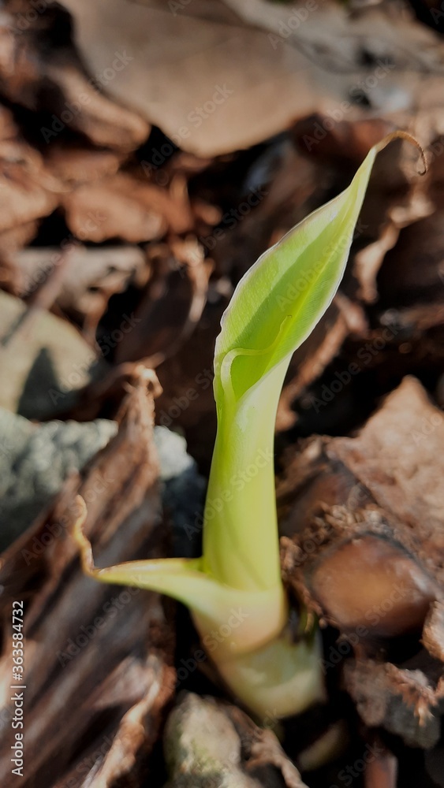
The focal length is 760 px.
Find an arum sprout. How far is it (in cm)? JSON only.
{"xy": [248, 467], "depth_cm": 10.8}
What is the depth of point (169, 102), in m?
0.161
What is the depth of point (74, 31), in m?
0.158
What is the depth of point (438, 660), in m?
0.112
